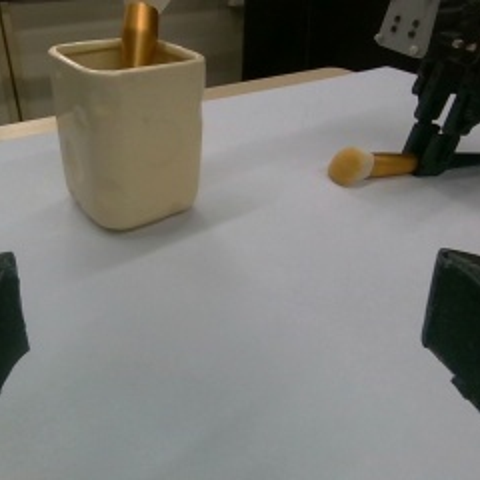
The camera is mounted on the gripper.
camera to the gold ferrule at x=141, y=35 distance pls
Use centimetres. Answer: About 28.5 centimetres
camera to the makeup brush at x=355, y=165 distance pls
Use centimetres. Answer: About 34.7 centimetres
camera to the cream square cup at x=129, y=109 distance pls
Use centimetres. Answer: About 24.6 centimetres
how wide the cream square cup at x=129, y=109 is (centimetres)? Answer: About 9.5 centimetres
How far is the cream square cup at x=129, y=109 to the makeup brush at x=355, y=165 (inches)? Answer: About 7.7 inches
